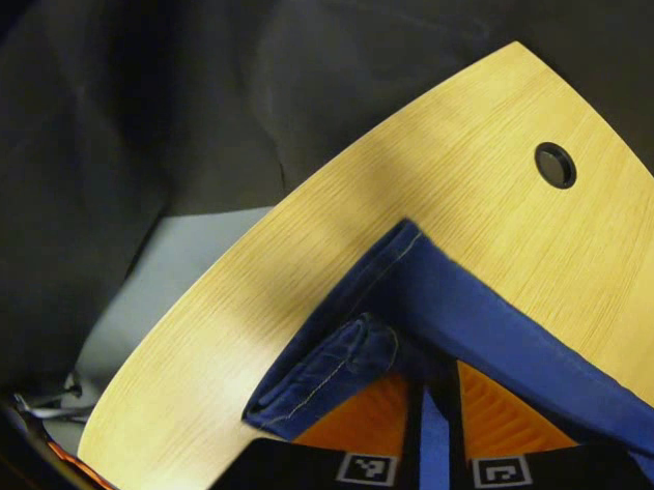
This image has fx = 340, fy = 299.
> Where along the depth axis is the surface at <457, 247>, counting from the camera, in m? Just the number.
0.244
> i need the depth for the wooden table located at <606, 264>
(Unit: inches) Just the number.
9.6
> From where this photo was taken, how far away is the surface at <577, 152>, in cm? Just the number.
27.0
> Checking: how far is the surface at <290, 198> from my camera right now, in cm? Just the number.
25.0
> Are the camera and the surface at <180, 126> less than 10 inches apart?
No
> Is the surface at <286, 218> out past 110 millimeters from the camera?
Yes
